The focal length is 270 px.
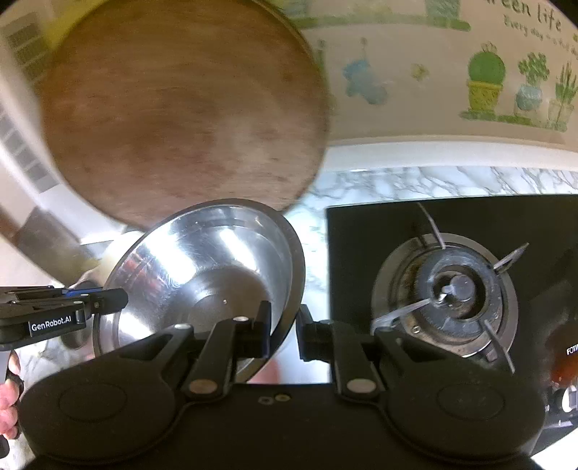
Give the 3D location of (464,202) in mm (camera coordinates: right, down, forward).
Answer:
(294, -70, 362)

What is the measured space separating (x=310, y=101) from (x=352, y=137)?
0.658 feet

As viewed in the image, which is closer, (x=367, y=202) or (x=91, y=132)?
(x=91, y=132)

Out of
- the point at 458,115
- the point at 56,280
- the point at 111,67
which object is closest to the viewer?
the point at 111,67

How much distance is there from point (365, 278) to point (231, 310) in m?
0.200

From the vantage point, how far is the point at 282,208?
15.18 inches

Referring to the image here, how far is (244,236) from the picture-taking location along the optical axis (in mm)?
211

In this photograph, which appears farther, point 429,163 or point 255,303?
point 429,163

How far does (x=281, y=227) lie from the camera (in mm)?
181

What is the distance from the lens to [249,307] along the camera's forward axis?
0.196 m

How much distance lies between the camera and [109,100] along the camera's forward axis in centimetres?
21.7

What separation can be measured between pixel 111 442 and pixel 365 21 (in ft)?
1.397

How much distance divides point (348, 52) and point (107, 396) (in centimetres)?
41.6

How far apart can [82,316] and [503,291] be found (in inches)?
17.55

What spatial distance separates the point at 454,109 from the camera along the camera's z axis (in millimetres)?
337

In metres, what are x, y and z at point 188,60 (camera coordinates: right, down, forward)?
(-0.089, -0.173, 0.197)

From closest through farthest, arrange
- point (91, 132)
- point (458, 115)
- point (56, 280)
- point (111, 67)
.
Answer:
1. point (111, 67)
2. point (91, 132)
3. point (458, 115)
4. point (56, 280)

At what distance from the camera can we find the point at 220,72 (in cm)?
21.2

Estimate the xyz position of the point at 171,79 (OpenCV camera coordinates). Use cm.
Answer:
(-10.9, -16.3, 21.1)

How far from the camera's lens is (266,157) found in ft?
1.006

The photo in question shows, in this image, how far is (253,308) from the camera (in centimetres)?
19.4

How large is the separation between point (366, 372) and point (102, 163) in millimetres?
374
